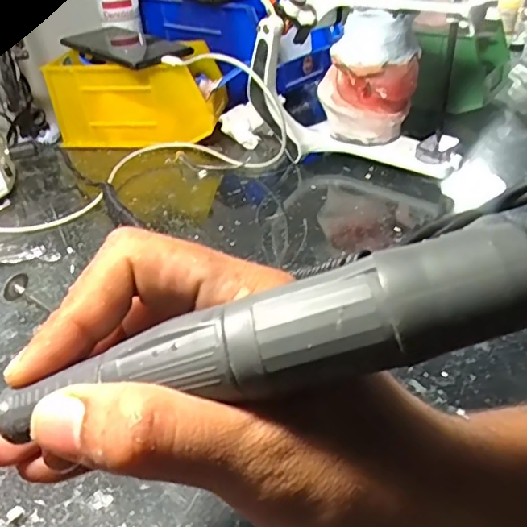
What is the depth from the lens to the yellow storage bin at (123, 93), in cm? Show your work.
Edges: (49, 96), (227, 96)
Real span parallel to the image plane ≈ 19.6 cm
Span in the image = 227 − 49 = 178 px
Focal length ≈ 530 px
Depth = focal length × real span / span in the image = 530 × 19.6 / 178 = 58.4 cm
